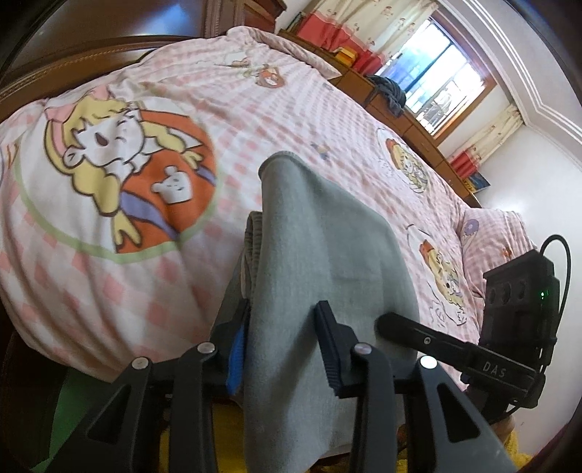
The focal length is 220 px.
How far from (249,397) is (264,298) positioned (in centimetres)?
4.7

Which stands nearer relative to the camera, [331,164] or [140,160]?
[140,160]

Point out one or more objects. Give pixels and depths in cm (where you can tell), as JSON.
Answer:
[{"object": "wooden cabinet", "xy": [418, 137], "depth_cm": 187.6}, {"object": "pink checked cover", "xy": [291, 109], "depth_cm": 49.0}, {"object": "window", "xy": [444, 73]}]

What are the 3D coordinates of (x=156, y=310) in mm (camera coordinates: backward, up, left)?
(-134, -43, 87)

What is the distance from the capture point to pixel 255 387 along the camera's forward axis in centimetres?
8.2

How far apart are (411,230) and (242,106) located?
48.9 cm

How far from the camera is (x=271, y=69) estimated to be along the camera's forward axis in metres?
0.565

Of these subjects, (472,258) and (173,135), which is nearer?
(173,135)

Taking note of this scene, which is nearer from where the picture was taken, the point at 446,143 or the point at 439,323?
the point at 439,323

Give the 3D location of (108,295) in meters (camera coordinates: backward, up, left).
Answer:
(-0.118, -0.032, 0.120)

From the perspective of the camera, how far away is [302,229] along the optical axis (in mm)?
126

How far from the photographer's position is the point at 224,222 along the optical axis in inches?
7.86

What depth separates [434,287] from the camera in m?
0.411

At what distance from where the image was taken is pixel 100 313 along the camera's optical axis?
11.6 centimetres

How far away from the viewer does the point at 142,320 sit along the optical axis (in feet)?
0.418

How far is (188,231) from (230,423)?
6.32 inches

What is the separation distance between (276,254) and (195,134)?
223mm

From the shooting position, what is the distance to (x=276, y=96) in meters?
0.490
